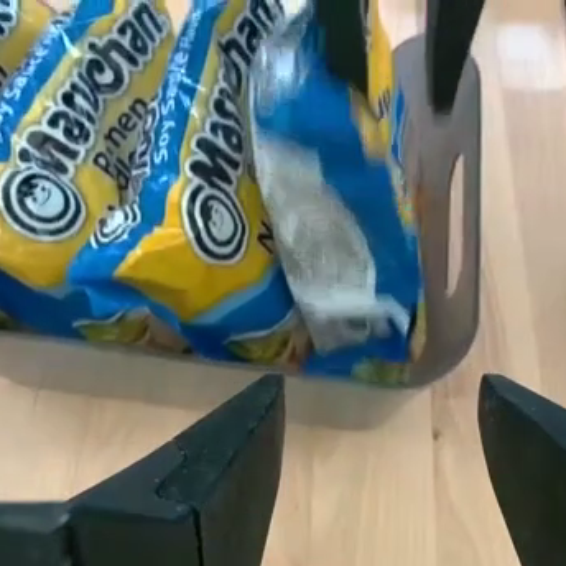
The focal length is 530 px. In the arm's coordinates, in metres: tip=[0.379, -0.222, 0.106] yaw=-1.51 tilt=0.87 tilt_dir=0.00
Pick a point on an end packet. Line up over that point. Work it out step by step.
End packet: pixel (324, 231)
Where the gripper would land: (337, 491)
Gap right in the image ≈ -0.012 m
Gap up in the image ≈ 0.041 m
Image right, in the arm's axes = (cos(yaw), sin(yaw)) = (cos(-1.51), sin(-1.51)) = (0.061, -0.998)
Image up, in the arm's axes = (-sin(yaw), cos(yaw)) = (0.998, 0.061)
Move = gap right × image right + gap up × image up = -0.012 × (0.061, -0.998) + 0.041 × (0.998, 0.061) = (0.040, 0.014) m
Goal = tip + move = (0.379, -0.222) + (0.040, 0.014) = (0.419, -0.208) m
Length of the move = √(0.040² + 0.014²) = 0.042 m
Lined up before the move (within 0.02 m)? 0.042 ≥ 0.02, so no
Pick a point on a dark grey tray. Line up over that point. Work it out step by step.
Dark grey tray: pixel (451, 313)
Where the gripper would land: (337, 491)
Gap right in the image ≈ 0.051 m
Gap up in the image ≈ 0.075 m
Image right, in the arm's axes = (cos(yaw), sin(yaw)) = (cos(-1.51), sin(-1.51)) = (0.061, -0.998)
Image up, in the arm's axes = (-sin(yaw), cos(yaw)) = (0.998, 0.061)
Move = gap right × image right + gap up × image up = 0.051 × (0.061, -0.998) + 0.075 × (0.998, 0.061) = (0.078, -0.046) m
Goal = tip + move = (0.379, -0.222) + (0.078, -0.046) = (0.457, -0.268) m
Length of the move = √(0.078² + (-0.046)²) = 0.091 m
Lined up before the move (within 0.02 m)? 0.091 ≥ 0.02, so no
